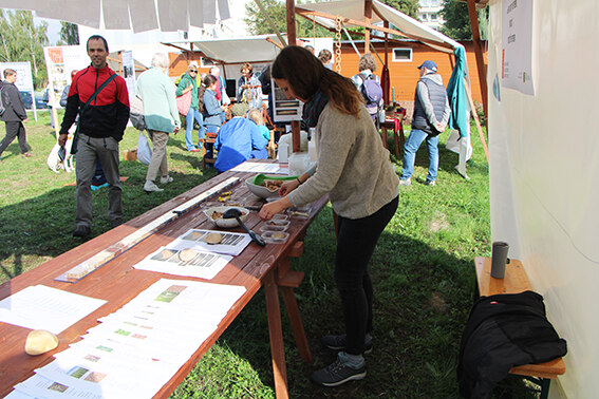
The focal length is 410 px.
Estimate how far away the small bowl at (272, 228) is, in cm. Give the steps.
Edges: (259, 228), (288, 228)
Actual size ≈ 14.7 cm
Size in pixels = 288 - 259 = 29 px
Distance = focal length · actual size / size in pixels = 410 · 14.7 / 29 = 207.8 cm
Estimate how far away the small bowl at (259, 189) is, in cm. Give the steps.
Edges: (247, 178), (277, 197)
Actual size ≈ 21.5 cm
Size in pixels = √((277 - 247)² + (197 - 178)²) = 36 px
Distance = focal length · actual size / size in pixels = 410 · 21.5 / 36 = 244.9 cm
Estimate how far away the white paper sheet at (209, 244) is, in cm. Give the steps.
Edges: (175, 239), (247, 246)
Actual size ≈ 34.3 cm
Size in pixels = √((247 - 175)² + (246 - 239)²) = 72 px
Distance = focal length · actual size / size in pixels = 410 · 34.3 / 72 = 195.3 cm
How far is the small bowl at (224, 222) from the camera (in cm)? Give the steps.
Edges: (203, 213), (249, 213)
Actual size ≈ 25.3 cm
Size in pixels = 249 - 203 = 46 px
Distance = focal length · actual size / size in pixels = 410 · 25.3 / 46 = 225.5 cm
